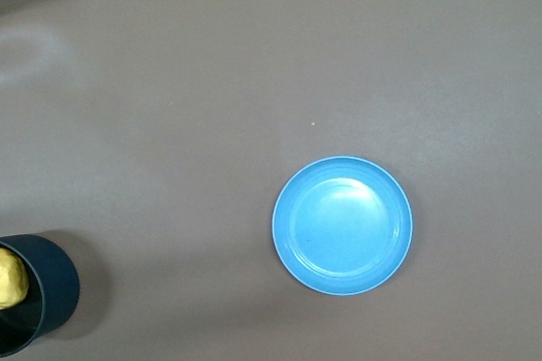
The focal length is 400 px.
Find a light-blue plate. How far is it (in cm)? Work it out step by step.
Position in the image: (343, 223)
Edges: (272, 225), (412, 225)
Size in the image = 412 - 272 = 140 px
Physical size ≈ 19.7 cm
Depth = focal length × physical size / size in the image = 400 × 19.7 / 140 = 56.3 cm
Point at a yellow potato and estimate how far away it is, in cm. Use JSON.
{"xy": [5, 271], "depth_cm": 57.0}
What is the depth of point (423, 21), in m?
0.543
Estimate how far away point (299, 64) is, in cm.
56.1
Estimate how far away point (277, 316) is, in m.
0.605
